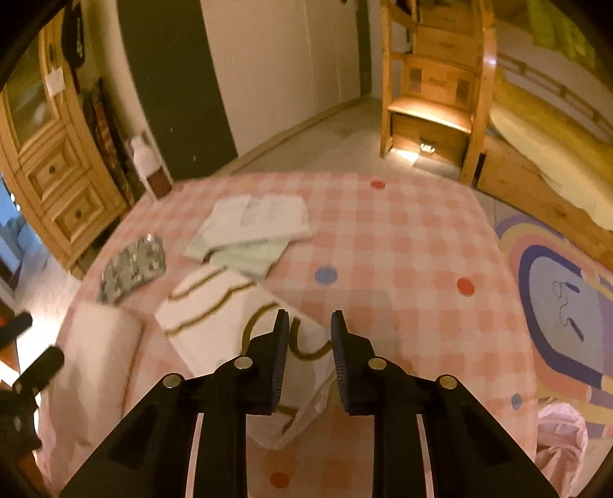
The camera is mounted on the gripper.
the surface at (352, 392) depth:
6 cm
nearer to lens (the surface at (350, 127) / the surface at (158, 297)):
The surface at (158, 297)
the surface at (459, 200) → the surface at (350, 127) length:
146 cm
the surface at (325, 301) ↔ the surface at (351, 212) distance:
9 cm
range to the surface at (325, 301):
14 cm
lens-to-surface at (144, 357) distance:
12 cm
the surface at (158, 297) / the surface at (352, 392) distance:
16 cm
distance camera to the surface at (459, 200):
20 cm
